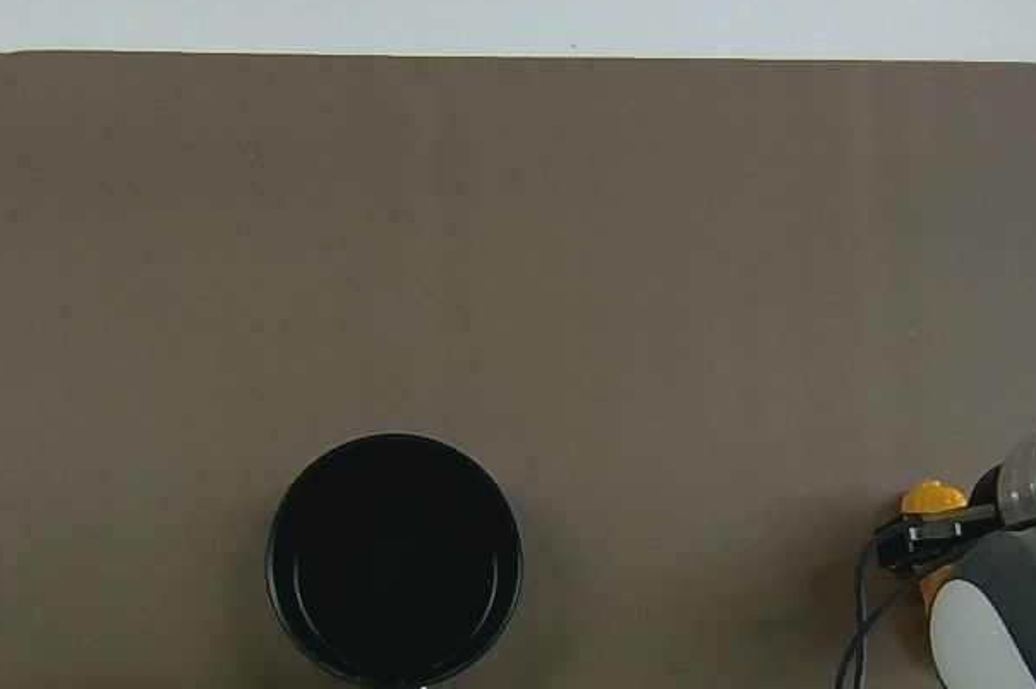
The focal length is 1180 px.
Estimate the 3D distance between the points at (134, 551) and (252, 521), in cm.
9.0
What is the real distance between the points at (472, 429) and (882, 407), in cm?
31.2
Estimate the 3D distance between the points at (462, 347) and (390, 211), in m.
0.124
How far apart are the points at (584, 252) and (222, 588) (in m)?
0.378
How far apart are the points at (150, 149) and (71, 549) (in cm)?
31.9
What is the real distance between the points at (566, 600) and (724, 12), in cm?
49.0
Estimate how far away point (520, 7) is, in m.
0.941
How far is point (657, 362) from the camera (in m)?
0.898
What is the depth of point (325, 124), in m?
0.926
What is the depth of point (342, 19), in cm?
93.7
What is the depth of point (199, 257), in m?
0.904
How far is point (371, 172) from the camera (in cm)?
92.2
